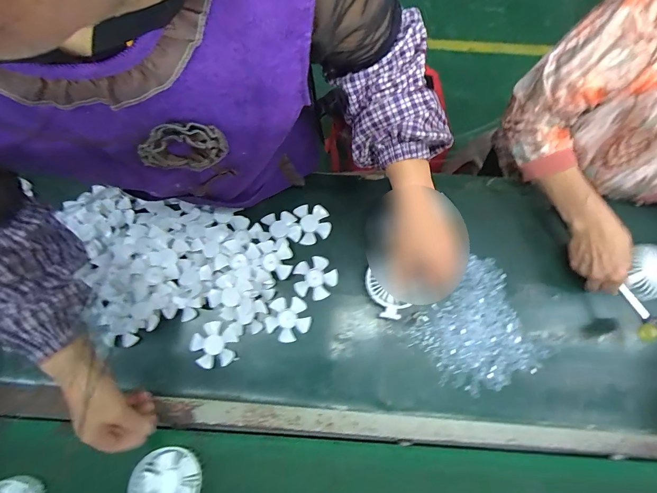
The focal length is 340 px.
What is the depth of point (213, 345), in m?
0.53
